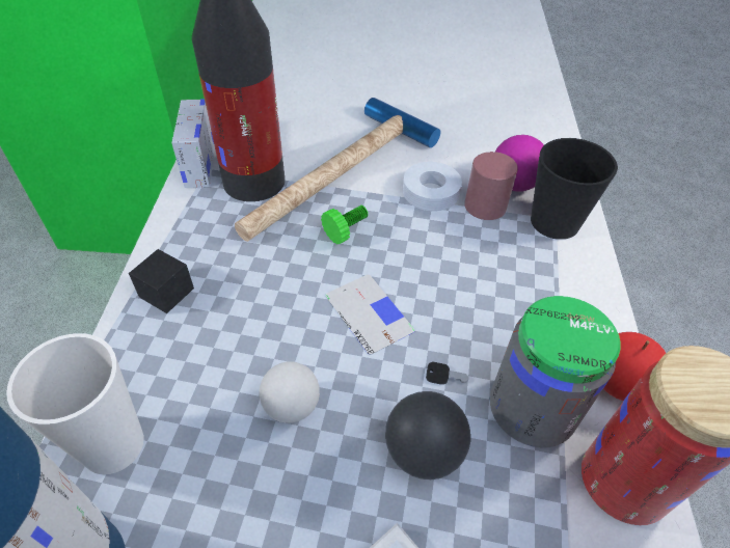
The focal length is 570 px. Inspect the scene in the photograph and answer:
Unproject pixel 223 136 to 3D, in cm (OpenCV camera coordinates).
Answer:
(-15.2, -14.8, 60.6)

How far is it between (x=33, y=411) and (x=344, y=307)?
280 millimetres

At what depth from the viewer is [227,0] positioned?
0.512 metres

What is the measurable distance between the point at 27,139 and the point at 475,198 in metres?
1.094

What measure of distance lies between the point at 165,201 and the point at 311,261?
0.660 feet

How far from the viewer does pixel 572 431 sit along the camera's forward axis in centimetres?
46.4

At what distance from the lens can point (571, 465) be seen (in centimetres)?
47.0

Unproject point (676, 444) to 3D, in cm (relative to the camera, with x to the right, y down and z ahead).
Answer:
(18.8, 10.3, 34.7)

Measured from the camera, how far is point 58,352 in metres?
0.414

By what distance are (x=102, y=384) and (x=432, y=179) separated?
1.420 ft

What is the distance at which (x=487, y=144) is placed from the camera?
756 millimetres

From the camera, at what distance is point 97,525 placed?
0.368m

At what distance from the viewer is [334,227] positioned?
609mm

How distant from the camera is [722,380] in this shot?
352 millimetres

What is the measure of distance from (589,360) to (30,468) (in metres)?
0.346

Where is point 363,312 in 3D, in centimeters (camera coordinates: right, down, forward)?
(-0.1, 3.9, 56.6)

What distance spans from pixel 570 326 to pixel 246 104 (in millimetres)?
378

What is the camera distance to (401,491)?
0.452 metres
